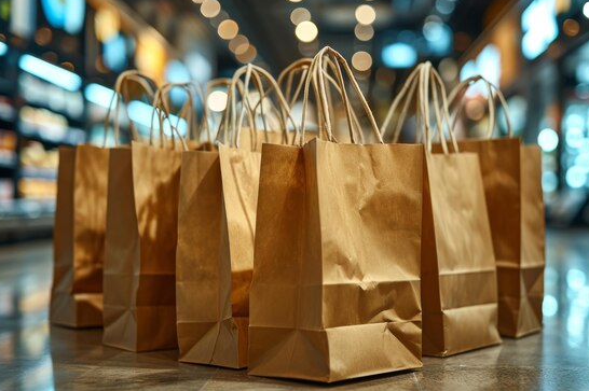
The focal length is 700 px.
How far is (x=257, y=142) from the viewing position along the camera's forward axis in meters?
2.69

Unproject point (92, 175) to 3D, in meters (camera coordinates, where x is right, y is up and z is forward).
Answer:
(-0.83, 0.08, 2.89)

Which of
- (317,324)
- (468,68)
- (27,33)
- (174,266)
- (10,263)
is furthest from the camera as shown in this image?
(468,68)

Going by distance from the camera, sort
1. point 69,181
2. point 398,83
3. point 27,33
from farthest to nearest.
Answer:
point 398,83
point 27,33
point 69,181

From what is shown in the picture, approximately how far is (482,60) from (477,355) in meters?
13.5

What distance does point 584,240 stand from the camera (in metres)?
9.53

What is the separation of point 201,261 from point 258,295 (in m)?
0.35

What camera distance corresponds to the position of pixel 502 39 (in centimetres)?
1277

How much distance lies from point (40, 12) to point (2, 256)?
3108mm

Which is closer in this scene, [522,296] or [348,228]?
[348,228]

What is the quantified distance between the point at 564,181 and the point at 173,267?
12072mm

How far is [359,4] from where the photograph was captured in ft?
53.4

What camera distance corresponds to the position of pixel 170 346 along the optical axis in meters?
2.45

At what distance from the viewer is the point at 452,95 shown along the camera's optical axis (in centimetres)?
272

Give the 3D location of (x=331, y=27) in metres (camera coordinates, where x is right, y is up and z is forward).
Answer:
(1.00, 4.54, 18.87)

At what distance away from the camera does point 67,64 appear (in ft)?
29.3

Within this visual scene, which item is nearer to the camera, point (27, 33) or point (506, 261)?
point (506, 261)

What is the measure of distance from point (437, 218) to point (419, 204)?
0.22 m

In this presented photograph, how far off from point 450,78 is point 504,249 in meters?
16.9

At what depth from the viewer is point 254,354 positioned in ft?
6.56

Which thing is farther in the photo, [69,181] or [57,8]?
[57,8]

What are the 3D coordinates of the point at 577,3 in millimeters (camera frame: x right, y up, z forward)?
(3308, 2243, 8144)

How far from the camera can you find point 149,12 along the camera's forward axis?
1147 centimetres
